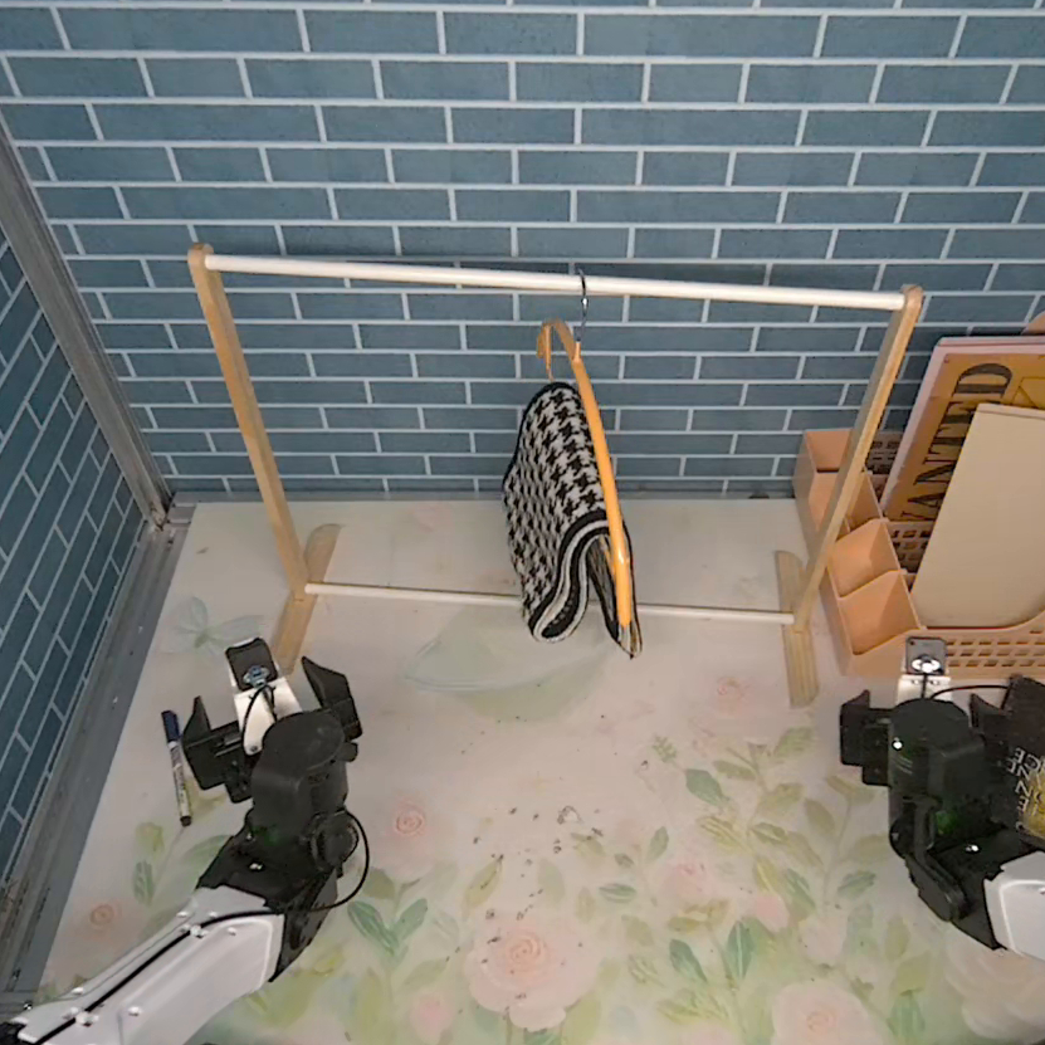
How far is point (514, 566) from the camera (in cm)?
98.6
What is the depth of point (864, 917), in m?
0.883
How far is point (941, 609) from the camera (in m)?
1.012
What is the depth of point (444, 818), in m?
0.944
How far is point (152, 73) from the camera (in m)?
0.858
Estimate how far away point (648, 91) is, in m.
0.867
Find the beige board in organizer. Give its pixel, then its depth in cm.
(1043, 489), 92.8 cm
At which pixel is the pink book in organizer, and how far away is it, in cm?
(963, 375), 97.3 cm
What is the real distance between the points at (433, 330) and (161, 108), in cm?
33.9
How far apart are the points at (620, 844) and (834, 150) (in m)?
0.721
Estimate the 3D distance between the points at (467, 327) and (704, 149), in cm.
32.7
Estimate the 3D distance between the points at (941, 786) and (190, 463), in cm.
99.4
